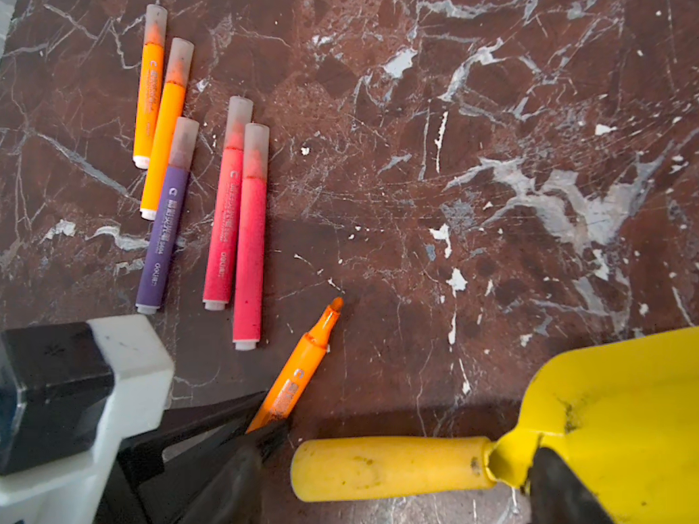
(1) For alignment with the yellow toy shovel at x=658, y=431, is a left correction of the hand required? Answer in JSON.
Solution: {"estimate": false}
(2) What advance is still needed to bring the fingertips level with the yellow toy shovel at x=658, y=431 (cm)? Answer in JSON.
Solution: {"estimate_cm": 4.7}
